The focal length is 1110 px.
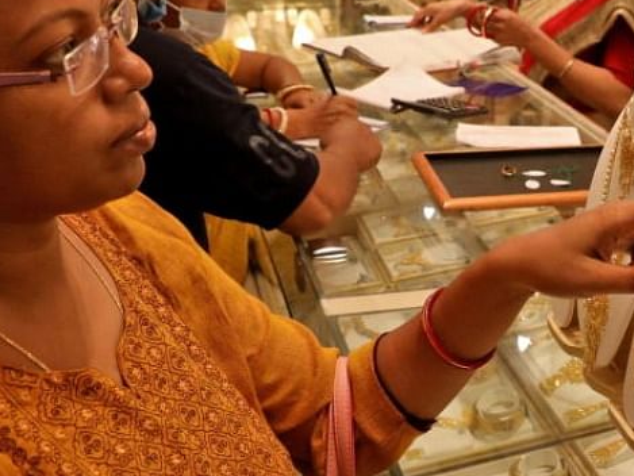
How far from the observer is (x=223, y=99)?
169cm

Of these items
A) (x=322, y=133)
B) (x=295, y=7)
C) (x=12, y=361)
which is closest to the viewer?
(x=12, y=361)

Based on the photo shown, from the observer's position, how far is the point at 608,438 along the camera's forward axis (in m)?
1.19

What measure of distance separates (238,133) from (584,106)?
1.10 metres

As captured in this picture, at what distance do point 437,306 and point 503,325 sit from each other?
7 cm

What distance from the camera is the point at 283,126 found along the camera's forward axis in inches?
82.8

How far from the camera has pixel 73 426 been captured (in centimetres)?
85

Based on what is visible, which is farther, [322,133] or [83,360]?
[322,133]

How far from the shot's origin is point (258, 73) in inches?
103

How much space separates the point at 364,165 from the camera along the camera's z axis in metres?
1.92

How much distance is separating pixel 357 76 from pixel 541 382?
1.46 meters

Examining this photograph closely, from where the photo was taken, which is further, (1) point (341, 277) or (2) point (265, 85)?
(2) point (265, 85)

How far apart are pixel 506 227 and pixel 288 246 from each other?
429 millimetres

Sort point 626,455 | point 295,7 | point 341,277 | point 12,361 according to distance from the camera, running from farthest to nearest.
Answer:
point 295,7 → point 341,277 → point 626,455 → point 12,361

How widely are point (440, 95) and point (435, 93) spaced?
13 mm

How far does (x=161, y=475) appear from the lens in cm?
88

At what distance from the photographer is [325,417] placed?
1.15 metres

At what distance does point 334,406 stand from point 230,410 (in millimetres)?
171

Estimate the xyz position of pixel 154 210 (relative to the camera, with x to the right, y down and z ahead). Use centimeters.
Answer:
(-16, -3, 115)

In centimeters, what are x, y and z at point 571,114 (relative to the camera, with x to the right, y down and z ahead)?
(49, -24, 212)

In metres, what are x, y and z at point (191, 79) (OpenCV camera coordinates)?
(-0.18, -0.23, 1.66)

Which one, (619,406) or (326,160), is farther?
(326,160)

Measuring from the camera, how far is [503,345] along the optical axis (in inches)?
53.9
